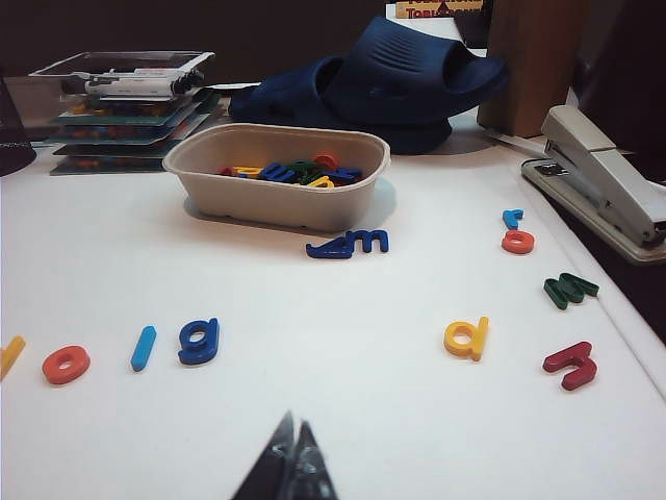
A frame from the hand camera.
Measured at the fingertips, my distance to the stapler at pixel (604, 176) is 34.5 cm.
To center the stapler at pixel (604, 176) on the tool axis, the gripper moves 20.2 cm right and 5.9 cm down.
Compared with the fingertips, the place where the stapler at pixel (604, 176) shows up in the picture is higher.
